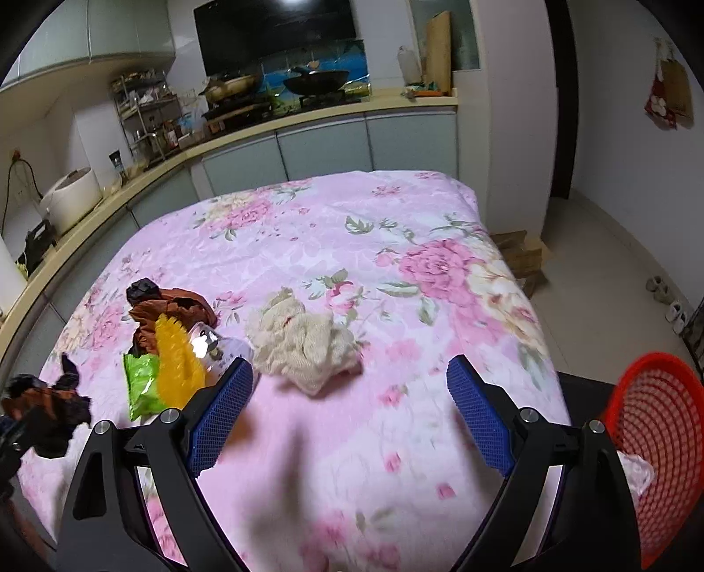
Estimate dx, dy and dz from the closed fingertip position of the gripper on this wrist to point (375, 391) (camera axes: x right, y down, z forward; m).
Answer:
(0.014, 0.025, 0.025)

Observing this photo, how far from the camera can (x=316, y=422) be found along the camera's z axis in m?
0.146

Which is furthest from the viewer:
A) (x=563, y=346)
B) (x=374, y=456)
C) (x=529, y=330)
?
(x=563, y=346)

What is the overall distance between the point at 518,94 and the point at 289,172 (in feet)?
3.092

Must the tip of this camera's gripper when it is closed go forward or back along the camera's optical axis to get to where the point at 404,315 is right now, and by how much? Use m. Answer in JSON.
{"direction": "forward", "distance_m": 0.061}

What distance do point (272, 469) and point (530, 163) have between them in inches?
43.19

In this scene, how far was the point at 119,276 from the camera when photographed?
331mm

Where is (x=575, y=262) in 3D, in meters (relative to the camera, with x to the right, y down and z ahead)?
(1.235, -0.145, 1.098)

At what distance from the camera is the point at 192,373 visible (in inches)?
4.38

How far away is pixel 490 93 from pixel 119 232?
48.58 inches

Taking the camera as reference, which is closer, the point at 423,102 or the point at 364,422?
the point at 364,422

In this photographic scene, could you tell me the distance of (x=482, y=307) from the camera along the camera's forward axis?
183 mm

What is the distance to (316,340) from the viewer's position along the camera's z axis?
14.7 cm

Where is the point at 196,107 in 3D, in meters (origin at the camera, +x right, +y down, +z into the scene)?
(-0.933, -1.103, 1.168)

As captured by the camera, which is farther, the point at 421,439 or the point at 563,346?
the point at 563,346

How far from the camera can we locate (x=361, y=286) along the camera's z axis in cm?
22.0

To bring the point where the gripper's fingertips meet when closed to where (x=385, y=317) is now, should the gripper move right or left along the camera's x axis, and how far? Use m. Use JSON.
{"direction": "right", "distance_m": 0.025}

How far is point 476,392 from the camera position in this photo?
0.084 m

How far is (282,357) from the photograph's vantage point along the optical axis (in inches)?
6.01

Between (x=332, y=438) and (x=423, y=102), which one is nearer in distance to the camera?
(x=332, y=438)

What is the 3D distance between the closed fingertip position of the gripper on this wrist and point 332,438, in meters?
0.049

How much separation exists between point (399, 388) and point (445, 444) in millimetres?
45

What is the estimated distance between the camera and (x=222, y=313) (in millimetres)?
232

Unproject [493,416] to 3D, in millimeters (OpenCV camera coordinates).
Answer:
(46, 40, 71)

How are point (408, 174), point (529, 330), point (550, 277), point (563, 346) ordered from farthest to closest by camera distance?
1. point (550, 277)
2. point (563, 346)
3. point (408, 174)
4. point (529, 330)

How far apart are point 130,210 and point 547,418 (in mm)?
1033

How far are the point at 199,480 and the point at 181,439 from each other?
10.4 cm
